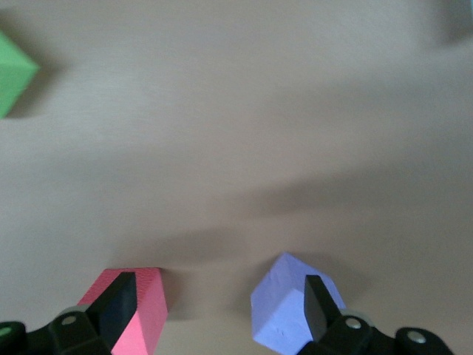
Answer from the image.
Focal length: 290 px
> In the direction the gripper is pointing, how far off is the skewed green block @ (18, 69)?
Approx. 7.5 centimeters.
> In the image, to point at the purple block @ (279, 325), up or down for the end effector?
Looks like down.
> by how far is the pink block @ (138, 339) above or below the gripper axis in the wrist cam image
Jog 8.4 centimeters down.
